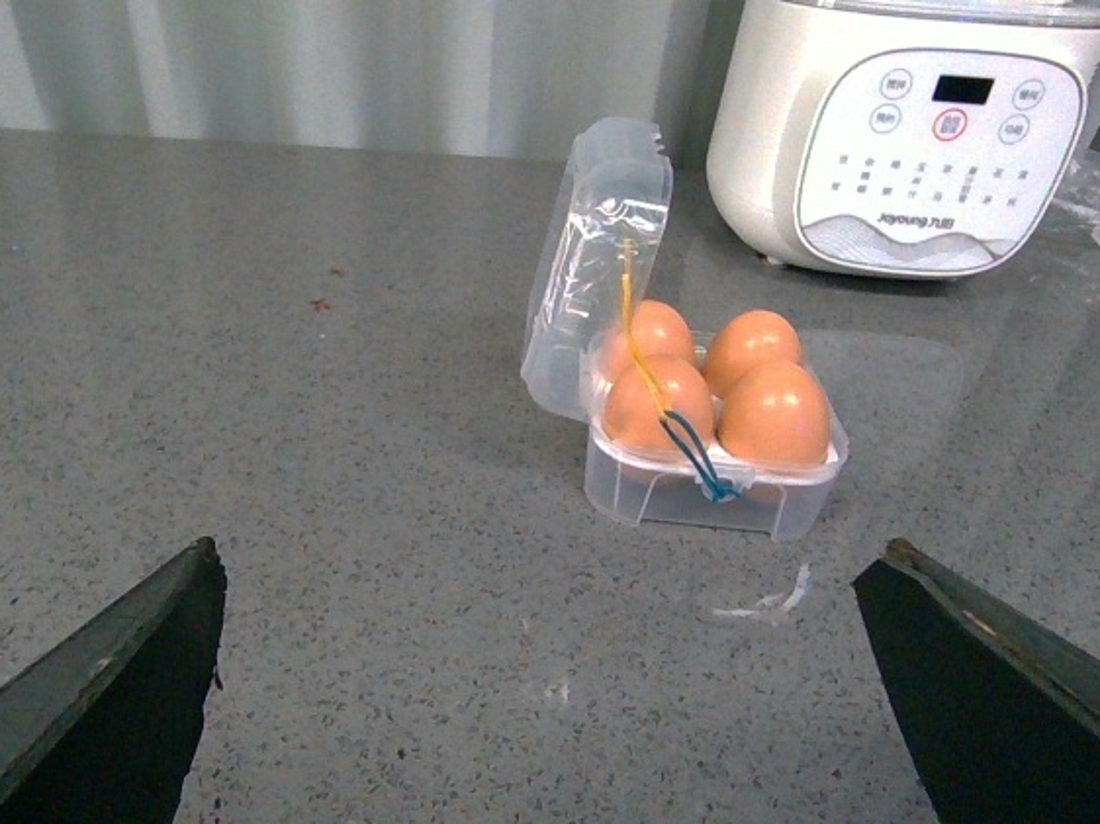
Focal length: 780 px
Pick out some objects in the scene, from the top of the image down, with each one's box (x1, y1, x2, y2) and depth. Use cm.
clear plastic egg carton: [523, 117, 848, 542], 27.8 cm
brown egg: [599, 299, 697, 378], 33.3 cm
brown egg: [703, 309, 804, 399], 33.3 cm
brown egg: [603, 356, 714, 454], 29.9 cm
brown egg: [718, 360, 830, 466], 29.2 cm

